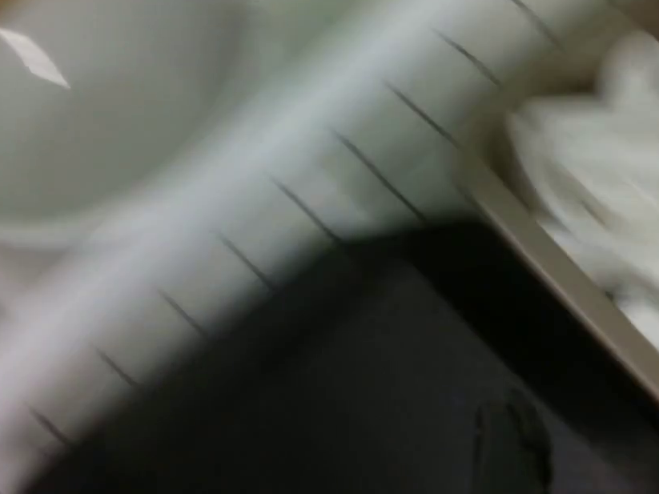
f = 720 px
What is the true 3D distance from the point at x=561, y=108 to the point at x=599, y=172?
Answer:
~3.7 cm
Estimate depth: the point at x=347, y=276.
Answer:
~36.6 cm
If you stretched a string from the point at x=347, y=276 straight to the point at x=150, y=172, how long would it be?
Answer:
~11.0 cm
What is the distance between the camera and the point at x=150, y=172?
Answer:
~36.9 cm
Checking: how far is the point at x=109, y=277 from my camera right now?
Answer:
~35.3 cm
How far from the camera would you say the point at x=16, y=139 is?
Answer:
~36.9 cm
